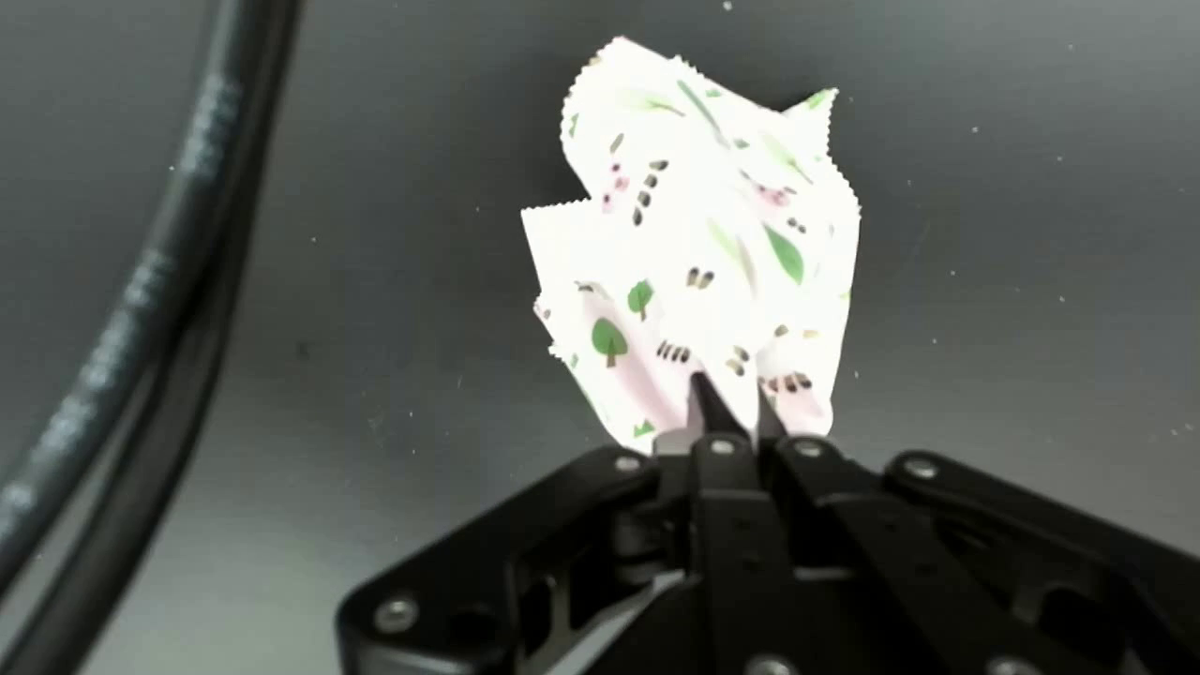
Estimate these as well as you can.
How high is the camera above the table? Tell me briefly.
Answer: It's 25.0 centimeters up.
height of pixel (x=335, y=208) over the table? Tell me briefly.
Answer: Its height is 0.0 centimeters.
